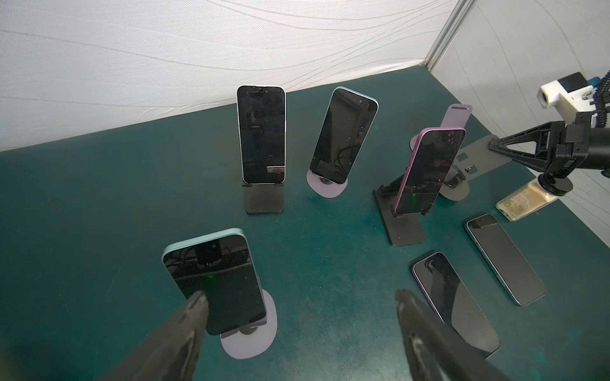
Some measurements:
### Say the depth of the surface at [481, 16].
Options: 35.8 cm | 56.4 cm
56.4 cm

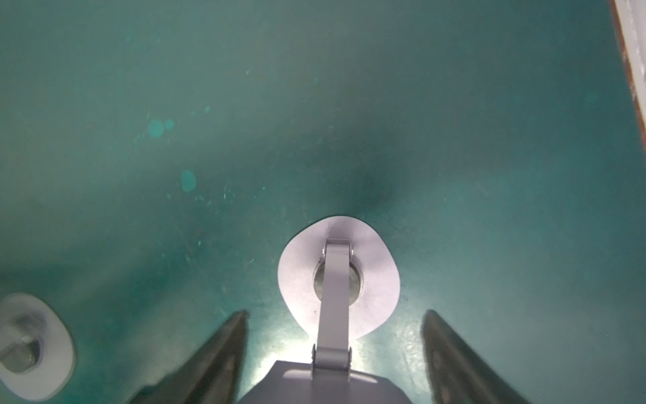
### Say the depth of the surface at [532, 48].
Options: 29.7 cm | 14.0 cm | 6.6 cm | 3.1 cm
14.0 cm

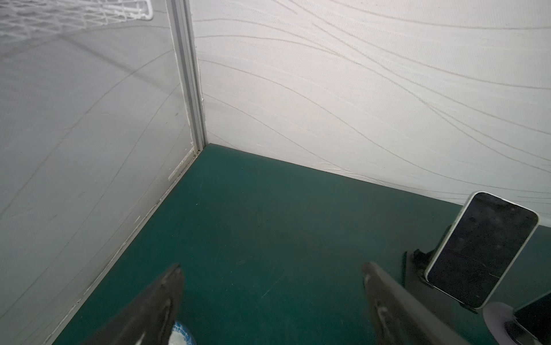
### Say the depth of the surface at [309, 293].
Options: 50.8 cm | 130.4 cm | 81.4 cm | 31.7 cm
31.7 cm

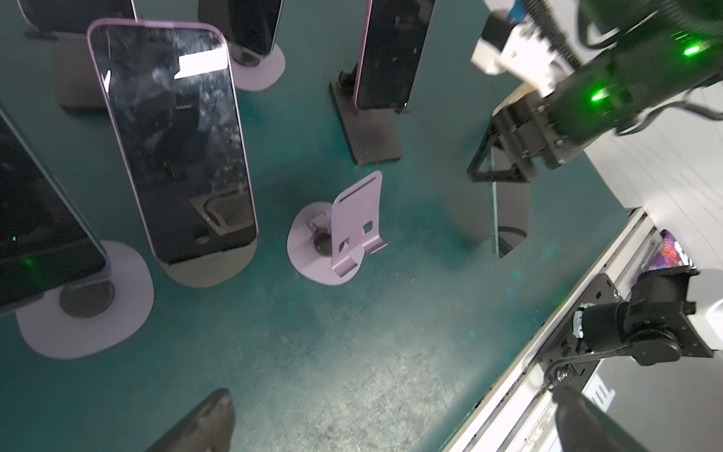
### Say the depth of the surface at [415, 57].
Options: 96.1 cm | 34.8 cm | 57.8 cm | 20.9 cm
34.8 cm

